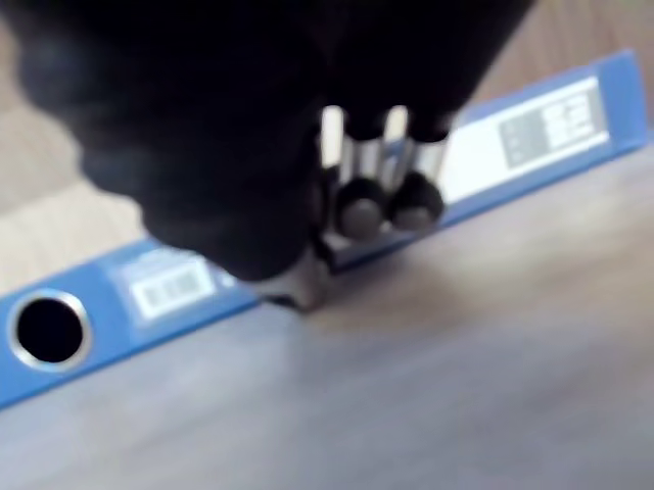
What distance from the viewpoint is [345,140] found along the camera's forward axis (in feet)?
0.354

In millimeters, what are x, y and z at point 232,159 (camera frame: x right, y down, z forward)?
(-15, -16, 53)

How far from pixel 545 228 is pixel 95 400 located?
13.8 cm

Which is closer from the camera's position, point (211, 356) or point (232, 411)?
point (232, 411)

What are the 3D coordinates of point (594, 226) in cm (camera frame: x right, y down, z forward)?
(6.9, -0.7, 7.7)

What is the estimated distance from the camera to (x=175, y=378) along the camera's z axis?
89 mm

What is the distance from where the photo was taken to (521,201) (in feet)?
0.383

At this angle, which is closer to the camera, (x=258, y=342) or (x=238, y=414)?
(x=238, y=414)

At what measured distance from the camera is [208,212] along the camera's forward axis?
5.9cm

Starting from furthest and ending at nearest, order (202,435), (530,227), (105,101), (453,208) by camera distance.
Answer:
(453,208) → (530,227) → (202,435) → (105,101)

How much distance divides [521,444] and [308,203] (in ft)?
0.187

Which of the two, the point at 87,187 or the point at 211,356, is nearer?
the point at 211,356

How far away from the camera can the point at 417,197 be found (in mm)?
107

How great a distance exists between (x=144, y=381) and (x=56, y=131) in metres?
0.302

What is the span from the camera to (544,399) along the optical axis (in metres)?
0.048

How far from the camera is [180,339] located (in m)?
0.117

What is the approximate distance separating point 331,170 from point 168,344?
0.306 feet

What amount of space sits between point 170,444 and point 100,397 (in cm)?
4.6

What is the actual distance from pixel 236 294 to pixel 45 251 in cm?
30.4

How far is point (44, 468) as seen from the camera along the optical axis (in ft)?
0.235

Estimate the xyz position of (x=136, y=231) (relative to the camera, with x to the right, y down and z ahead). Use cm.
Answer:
(-18.8, -2.3, 31.7)

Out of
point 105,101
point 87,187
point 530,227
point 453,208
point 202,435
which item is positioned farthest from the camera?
point 87,187

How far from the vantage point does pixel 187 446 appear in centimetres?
6.2
